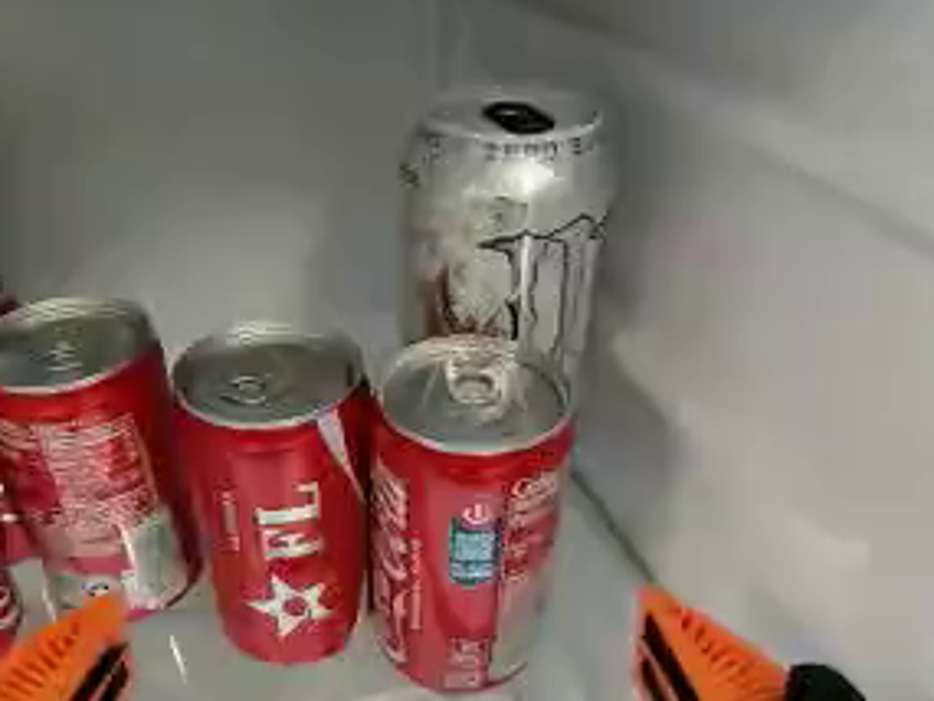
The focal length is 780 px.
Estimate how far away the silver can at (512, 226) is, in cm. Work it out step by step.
Physical size ≈ 6.0 cm
Opposite edges: (404, 208), (601, 241)
Size in the image = √((601 − 404)² + (241 − 208)²) = 200 px
Distance from the camera = focal length × physical size / size in the image = 780 × 6.0 / 200 = 23.4 cm
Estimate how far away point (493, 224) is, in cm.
22.3
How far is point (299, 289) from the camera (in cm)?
42.1
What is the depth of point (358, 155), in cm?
39.1
